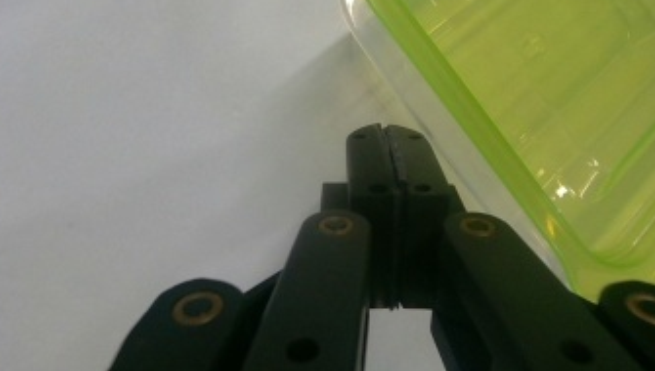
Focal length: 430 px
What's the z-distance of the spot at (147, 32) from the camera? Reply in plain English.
It's about 0.121 metres away.
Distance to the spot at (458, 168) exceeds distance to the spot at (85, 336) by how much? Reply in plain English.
Approximately 0.028 metres.
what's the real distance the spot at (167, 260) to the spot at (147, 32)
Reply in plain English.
Looks like 0.064 metres.
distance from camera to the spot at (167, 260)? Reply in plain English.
Approximately 0.116 metres.
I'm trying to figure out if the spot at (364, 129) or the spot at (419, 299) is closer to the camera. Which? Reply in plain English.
The spot at (419, 299), I think.
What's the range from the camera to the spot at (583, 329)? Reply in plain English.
About 0.053 metres from the camera.
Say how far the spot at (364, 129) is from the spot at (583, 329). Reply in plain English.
About 0.083 metres apart.
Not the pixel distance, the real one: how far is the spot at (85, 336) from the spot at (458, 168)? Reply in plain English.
Straight line: 0.115 metres.
